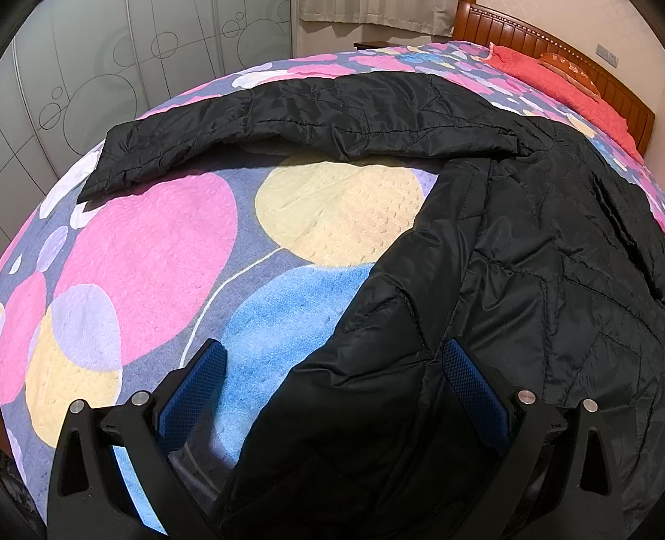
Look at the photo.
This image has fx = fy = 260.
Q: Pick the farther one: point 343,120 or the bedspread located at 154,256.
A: point 343,120
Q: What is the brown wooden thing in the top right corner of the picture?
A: A bed headboard
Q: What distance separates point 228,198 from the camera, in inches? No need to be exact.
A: roughly 6 inches
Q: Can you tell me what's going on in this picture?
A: A black quilted jacket lies spread out on a bed with a colorful cover, with two gripper fingers reaching in from the bottom of the view.
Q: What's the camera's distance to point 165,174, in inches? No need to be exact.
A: roughly 7 inches
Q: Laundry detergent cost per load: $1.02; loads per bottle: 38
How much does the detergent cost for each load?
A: $1.02 per load
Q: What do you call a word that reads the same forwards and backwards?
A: It's called a palindrome, like "level".
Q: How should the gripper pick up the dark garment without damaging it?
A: Pinch a fold of the fabric gently and lift it slowly so the thin shell doesn't snag or tear.
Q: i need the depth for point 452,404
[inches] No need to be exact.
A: roughly 3 inches
